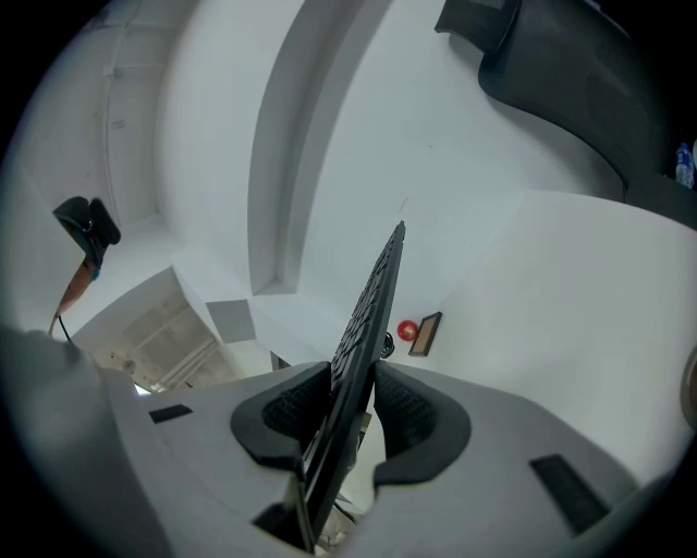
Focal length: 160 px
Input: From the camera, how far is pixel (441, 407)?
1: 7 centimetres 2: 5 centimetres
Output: 2
